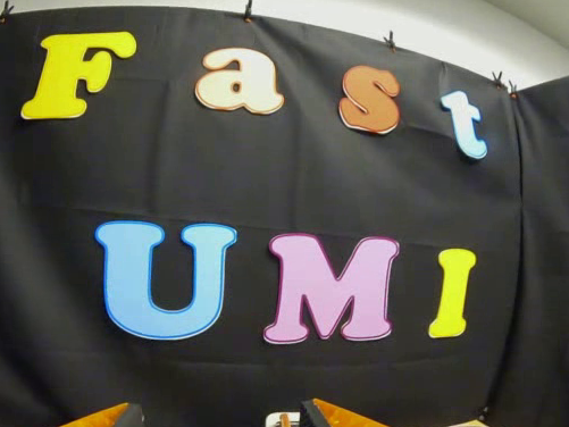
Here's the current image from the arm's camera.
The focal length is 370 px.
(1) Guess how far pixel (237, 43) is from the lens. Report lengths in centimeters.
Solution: 96.8 cm
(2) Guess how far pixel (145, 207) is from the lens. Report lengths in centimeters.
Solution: 81.9 cm
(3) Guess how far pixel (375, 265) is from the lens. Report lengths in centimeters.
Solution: 93.1 cm
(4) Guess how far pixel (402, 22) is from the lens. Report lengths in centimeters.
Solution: 117.3 cm
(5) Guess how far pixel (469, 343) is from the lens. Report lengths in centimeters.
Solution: 97.7 cm
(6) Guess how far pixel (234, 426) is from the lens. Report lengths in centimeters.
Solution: 77.3 cm
